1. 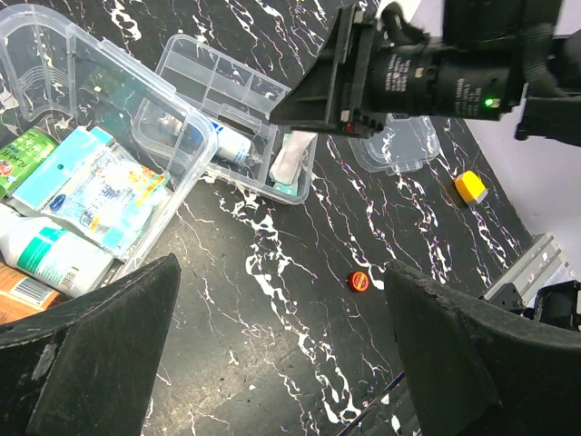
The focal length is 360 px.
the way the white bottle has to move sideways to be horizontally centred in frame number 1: right.
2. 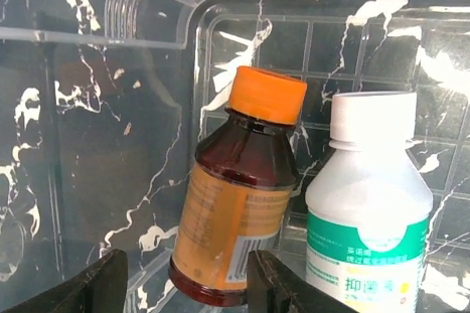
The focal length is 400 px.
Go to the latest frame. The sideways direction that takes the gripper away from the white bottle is left.
